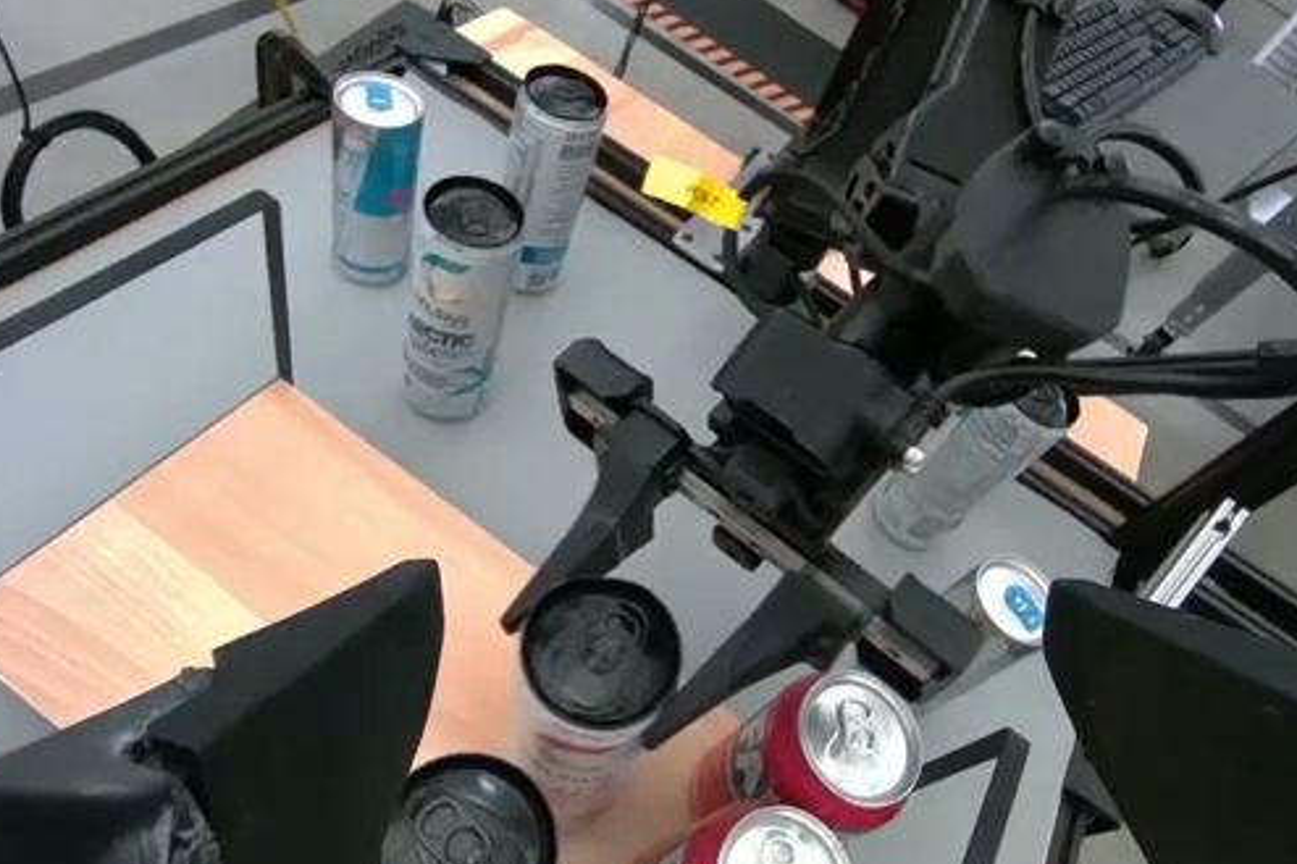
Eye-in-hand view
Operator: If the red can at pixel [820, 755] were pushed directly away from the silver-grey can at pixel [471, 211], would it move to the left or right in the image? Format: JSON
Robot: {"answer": "right"}
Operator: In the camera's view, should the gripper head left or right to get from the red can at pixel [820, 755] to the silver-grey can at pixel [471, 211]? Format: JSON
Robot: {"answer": "left"}
